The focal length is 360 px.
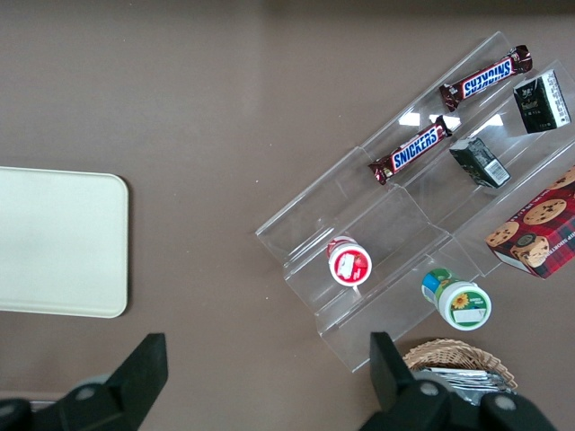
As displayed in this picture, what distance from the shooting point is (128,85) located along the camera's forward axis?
23.46 inches

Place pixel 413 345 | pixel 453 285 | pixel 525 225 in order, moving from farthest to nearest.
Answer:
pixel 413 345, pixel 525 225, pixel 453 285

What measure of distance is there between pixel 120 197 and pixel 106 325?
0.775 ft

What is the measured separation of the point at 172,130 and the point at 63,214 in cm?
24.4

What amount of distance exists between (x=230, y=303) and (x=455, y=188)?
43.1 centimetres

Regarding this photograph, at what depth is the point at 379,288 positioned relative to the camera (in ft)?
1.741

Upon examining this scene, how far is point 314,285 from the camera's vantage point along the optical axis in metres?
0.595

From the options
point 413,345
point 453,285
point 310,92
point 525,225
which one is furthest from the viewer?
point 413,345

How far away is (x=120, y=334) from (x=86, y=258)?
151 millimetres

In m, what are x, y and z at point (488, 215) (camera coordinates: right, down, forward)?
(0.297, 0.003, 0.546)

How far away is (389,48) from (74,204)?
0.590 m

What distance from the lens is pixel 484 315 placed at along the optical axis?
1.226 feet

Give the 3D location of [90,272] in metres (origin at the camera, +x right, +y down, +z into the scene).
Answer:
(-0.358, 0.106, 0.634)

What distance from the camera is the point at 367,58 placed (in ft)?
1.889

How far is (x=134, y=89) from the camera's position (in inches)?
23.49

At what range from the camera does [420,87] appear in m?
0.578

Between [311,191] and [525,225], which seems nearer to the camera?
[525,225]

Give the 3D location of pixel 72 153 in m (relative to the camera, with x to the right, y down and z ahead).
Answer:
(-0.377, -0.102, 0.613)

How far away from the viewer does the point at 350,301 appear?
0.542 meters

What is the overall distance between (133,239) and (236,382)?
1.048ft

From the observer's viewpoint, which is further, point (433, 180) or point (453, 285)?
point (433, 180)

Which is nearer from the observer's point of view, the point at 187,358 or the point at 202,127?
the point at 202,127

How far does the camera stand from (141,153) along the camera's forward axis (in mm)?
608
